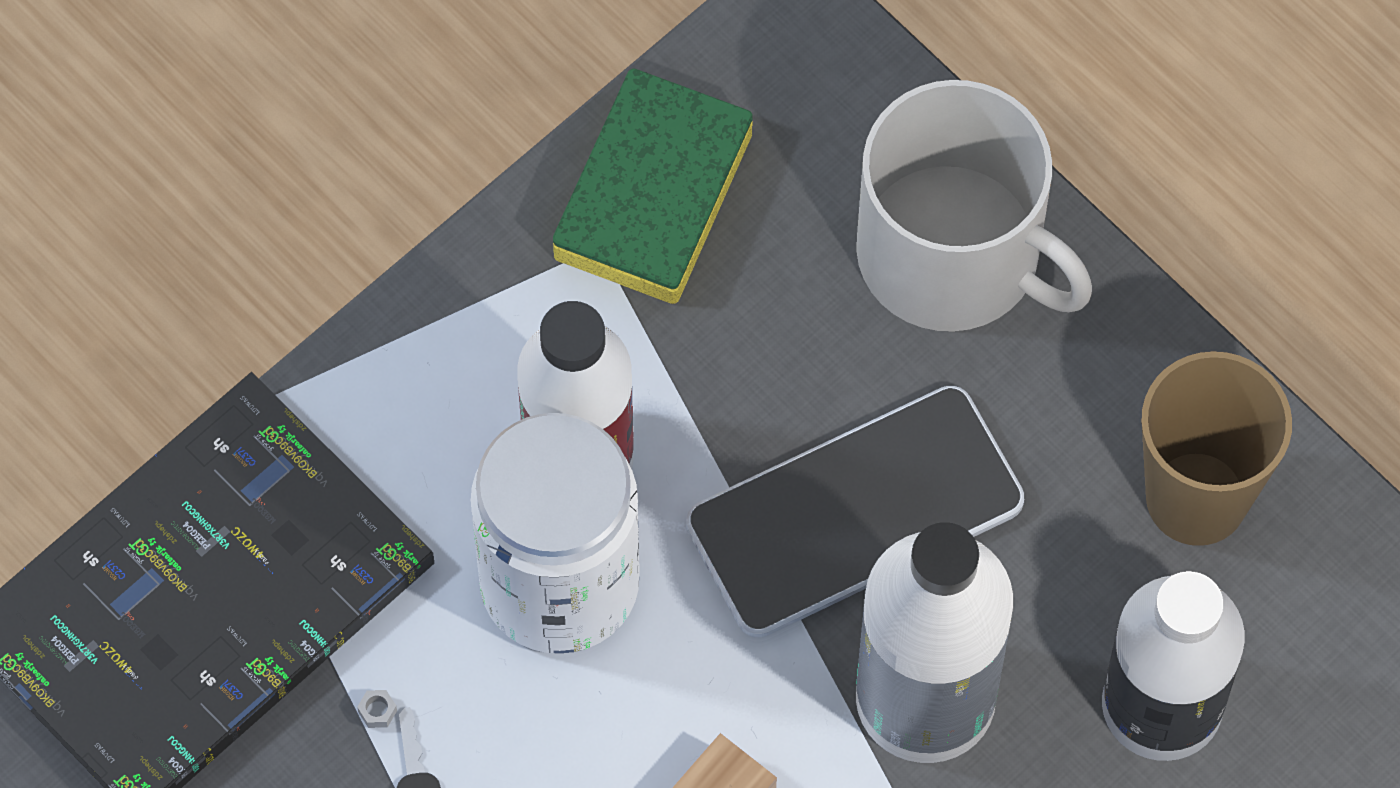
how far between the bottle near (x=1172, y=666) and the surface at (x=296, y=238)
[meters]
1.04 meters
how far between the nut near (x=372, y=698) and the phone near (x=850, y=508)
[meters]
0.25 meters
how far between the surface at (x=621, y=57) and the surface at (x=275, y=492)
[meters]
0.87 meters
how far between the surface at (x=289, y=544) and the surface at (x=1285, y=412)
[meters]
0.48 meters
